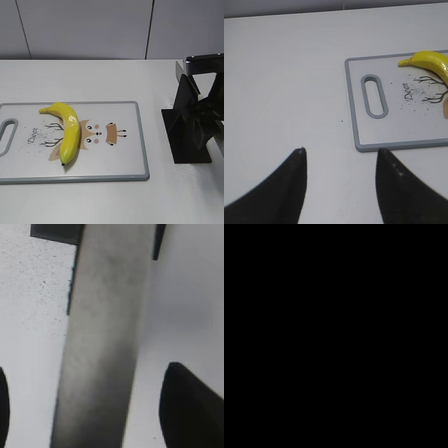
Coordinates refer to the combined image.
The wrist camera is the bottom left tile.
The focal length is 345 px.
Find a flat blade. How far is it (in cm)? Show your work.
Location: (106, 327)
Edge pixels: (68, 328), (136, 339)
Apparent size = sqrt((136 - 68)**2 + (339 - 328)**2) = 69 px
Actual size ~ 1.6 cm
Distance = focal length * actual size / apparent size = 345 * 1.6 / 69 = 8.0 cm
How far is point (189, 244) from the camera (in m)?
0.214
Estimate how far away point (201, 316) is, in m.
0.233
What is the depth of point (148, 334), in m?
0.240
